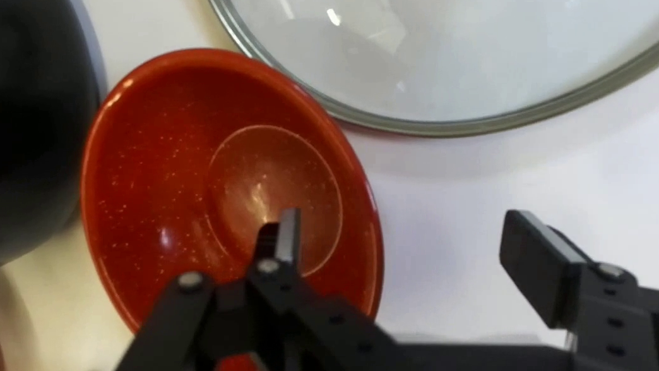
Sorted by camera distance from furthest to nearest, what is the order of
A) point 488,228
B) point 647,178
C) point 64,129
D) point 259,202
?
point 64,129
point 259,202
point 488,228
point 647,178

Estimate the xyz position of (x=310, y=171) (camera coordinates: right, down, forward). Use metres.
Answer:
(-0.009, -0.007, 0.221)

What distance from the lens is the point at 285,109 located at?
198mm

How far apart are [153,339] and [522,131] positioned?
0.163 metres

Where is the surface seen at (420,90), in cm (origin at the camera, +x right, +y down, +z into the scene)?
(4.0, -4.2, 20.6)

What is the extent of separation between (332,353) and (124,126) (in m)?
0.162

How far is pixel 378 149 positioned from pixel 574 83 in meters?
0.085

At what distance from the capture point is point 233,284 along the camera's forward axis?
4.75 inches

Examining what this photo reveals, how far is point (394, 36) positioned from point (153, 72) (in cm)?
10.4

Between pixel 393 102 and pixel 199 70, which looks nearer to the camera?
pixel 199 70

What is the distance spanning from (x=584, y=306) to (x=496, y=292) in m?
0.117

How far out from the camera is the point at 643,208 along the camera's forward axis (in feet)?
0.600

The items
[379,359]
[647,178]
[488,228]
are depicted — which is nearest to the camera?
[379,359]

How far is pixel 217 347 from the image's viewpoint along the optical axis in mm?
111

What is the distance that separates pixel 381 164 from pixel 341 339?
0.464 ft

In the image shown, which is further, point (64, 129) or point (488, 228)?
point (64, 129)

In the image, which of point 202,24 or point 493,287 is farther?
point 202,24

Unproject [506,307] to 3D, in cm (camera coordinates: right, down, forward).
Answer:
(8.0, 5.5, 21.4)

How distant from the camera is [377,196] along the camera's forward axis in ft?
0.746

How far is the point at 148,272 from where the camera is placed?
234 mm

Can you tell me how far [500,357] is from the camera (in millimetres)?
94

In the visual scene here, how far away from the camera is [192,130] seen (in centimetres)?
22.2

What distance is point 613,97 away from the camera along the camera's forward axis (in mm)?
178
